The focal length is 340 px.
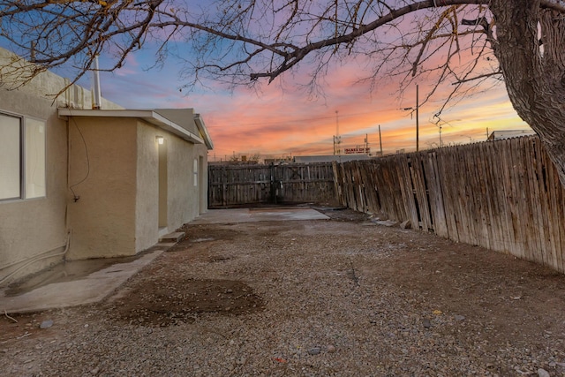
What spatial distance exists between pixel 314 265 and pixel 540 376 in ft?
10.7

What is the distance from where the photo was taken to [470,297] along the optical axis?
3.73 meters

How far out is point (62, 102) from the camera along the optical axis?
5691mm

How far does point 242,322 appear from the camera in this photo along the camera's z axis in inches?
128

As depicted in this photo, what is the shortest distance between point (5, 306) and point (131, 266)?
5.91 feet

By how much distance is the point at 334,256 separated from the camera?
5.82m

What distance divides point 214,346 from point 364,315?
148cm

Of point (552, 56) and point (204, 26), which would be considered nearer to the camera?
point (552, 56)

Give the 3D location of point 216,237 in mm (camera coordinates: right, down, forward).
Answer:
(-1557, 1170, 7969)

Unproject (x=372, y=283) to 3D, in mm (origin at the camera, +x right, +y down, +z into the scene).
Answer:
(1147, 1220, 4309)

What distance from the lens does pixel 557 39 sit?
3049 millimetres

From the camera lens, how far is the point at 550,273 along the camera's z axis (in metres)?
4.29

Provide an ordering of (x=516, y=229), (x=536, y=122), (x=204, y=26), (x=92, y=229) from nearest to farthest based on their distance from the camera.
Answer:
(x=536, y=122), (x=204, y=26), (x=516, y=229), (x=92, y=229)

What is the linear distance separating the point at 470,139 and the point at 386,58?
1024 cm

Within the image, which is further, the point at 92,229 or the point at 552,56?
the point at 92,229

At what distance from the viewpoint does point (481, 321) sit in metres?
3.11

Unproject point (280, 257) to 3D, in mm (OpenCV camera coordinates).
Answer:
(-38, 1199, 5859)

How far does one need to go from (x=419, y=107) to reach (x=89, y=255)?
19.4 ft

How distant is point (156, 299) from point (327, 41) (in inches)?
137

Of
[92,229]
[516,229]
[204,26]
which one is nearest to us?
[204,26]

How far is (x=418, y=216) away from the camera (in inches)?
317

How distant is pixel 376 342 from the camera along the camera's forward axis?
280 cm
